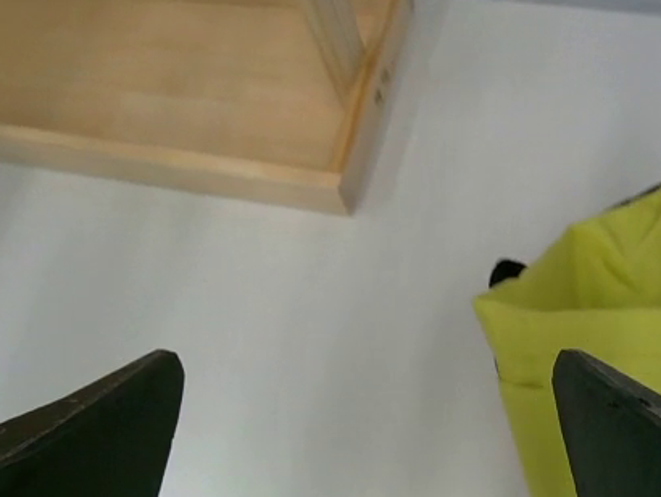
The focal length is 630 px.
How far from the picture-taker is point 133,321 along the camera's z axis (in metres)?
0.566

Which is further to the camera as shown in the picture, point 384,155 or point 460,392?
point 384,155

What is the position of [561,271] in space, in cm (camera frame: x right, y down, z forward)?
(10.0, 1.0, 26.6)

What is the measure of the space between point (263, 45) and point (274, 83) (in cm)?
5.0

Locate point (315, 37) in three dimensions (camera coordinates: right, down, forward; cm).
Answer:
(-1.1, -16.2, 49.7)

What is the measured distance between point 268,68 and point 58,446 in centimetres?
58.6

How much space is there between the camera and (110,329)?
56.8cm

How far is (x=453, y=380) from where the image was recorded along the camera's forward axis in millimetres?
475

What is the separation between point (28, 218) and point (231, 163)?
0.775ft

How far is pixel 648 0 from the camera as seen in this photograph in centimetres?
57.8

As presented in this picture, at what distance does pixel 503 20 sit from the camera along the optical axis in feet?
1.978

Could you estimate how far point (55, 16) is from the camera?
74.4 centimetres

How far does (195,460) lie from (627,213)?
37.3 centimetres

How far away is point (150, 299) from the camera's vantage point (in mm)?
570

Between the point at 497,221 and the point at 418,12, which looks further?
the point at 418,12

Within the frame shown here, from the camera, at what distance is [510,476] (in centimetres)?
43.7

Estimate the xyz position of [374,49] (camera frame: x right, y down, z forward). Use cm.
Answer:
(4.0, -17.3, 55.6)

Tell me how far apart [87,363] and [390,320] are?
0.875 feet

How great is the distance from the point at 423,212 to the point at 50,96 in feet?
1.395

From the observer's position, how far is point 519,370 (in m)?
0.225

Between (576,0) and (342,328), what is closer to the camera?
(342,328)
